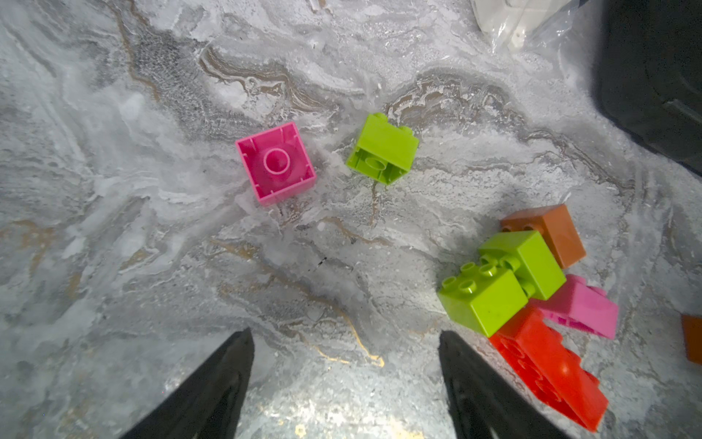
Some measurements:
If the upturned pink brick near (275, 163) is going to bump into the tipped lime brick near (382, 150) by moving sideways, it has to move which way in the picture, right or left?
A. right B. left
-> A. right
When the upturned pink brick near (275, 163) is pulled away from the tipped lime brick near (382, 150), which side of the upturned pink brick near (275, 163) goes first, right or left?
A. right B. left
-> B. left
